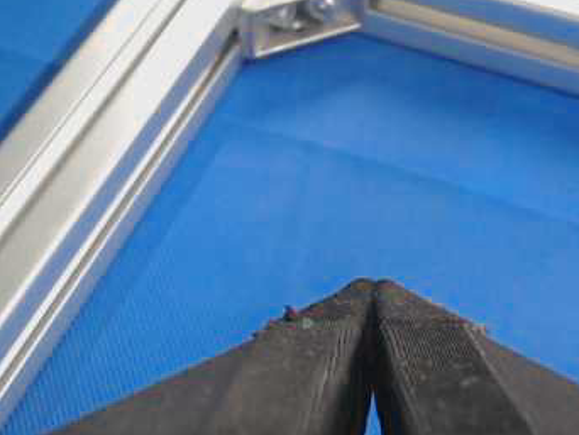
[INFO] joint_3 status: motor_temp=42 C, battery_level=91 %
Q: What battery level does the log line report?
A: 91 %
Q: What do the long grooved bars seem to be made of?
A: They seem to be made of metal, probably aluminium.
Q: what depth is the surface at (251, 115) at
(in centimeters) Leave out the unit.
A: 31.7
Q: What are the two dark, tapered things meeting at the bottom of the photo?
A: The gripper's fingers
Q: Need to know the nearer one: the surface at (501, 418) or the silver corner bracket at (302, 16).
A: surface at (501, 418)
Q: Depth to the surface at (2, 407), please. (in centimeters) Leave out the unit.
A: 24.9
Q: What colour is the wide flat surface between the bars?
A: The surface is blue.
